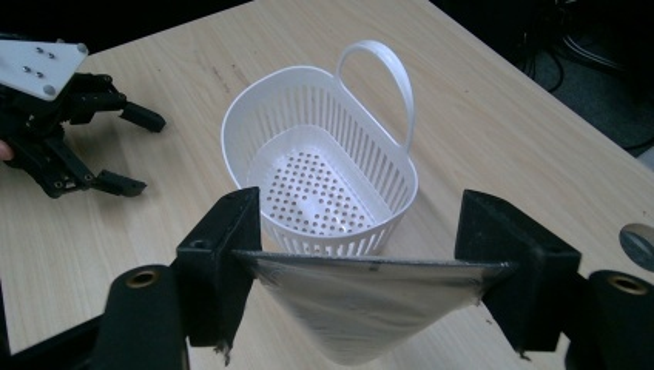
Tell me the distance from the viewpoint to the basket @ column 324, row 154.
0.356 metres
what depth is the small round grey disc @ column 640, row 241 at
0.328 metres
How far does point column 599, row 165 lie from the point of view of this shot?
0.361 metres
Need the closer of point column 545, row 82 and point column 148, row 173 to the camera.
Point column 148, row 173
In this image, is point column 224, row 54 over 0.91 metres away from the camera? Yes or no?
No
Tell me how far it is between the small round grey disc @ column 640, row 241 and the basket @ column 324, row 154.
0.325 metres
